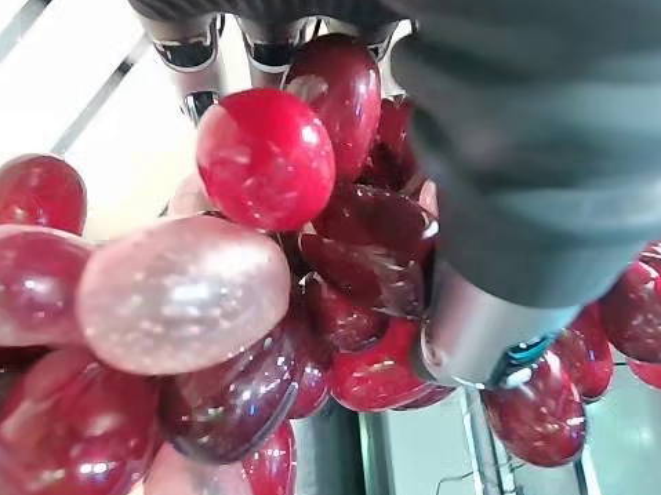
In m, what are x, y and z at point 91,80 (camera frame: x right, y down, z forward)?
(-0.178, -0.124, 0.316)

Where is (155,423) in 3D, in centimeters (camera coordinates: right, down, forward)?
(-3.3, 3.3, 8.0)

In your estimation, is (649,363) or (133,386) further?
(649,363)

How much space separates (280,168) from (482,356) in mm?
49

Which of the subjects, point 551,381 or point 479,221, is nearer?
point 479,221

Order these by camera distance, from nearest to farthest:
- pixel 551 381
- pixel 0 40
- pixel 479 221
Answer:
pixel 479 221
pixel 551 381
pixel 0 40

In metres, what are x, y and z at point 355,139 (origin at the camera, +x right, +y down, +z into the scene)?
(0.005, -0.024, 0.096)

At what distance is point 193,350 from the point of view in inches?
2.87

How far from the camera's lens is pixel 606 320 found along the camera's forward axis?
0.106m

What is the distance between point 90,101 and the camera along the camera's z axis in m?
0.323

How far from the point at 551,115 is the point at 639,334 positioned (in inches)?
3.20

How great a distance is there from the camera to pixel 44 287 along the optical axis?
0.077m

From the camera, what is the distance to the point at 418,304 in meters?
0.080

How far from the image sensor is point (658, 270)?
0.102 m

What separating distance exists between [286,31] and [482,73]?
6.5 centimetres

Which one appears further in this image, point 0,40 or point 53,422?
point 0,40

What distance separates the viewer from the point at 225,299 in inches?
2.91

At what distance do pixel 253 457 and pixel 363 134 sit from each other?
72 mm

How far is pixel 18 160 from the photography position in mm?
100

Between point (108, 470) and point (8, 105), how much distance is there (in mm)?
306

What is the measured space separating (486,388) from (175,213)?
7.9 centimetres

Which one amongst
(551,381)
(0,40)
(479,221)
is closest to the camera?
(479,221)

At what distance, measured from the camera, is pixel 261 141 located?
0.074 m
